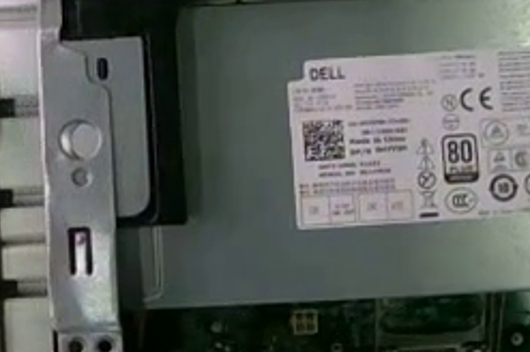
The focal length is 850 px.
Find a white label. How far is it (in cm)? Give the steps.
Location: (440, 136)
Edges: (439, 55), (449, 217)
Apparent size = √((449 - 439)² + (217 - 55)²) = 162 px
Real size ≈ 4.1 cm
Distance from the camera = focal length · real size / apparent size = 850 · 4.1 / 162 = 21.5 cm
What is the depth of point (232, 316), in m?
0.352
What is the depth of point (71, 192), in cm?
20.3
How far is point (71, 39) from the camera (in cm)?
20.5
